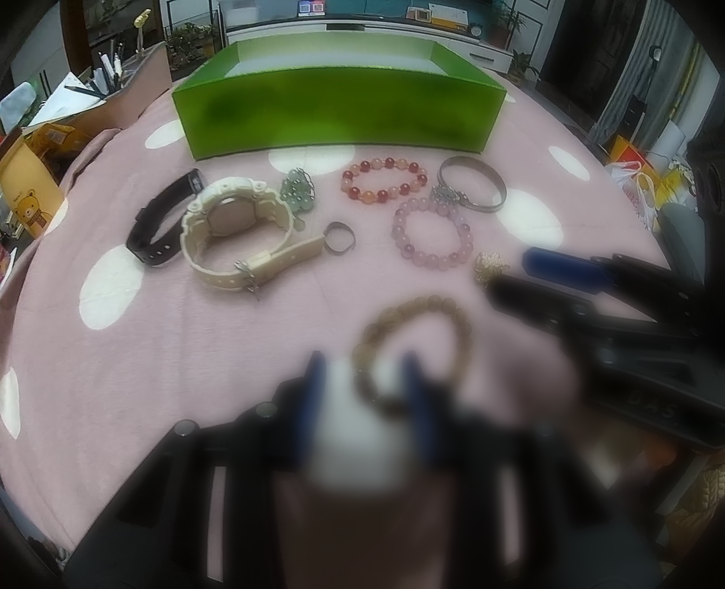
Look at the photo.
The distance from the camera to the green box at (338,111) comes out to 188 millimetres.
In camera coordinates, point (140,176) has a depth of 191 millimetres.
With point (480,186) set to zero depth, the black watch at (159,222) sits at -46 millimetres.
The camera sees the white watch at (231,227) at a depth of 153 millimetres.
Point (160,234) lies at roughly 160 millimetres from the camera.
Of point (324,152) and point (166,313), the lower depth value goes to point (166,313).
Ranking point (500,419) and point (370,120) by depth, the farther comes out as point (370,120).
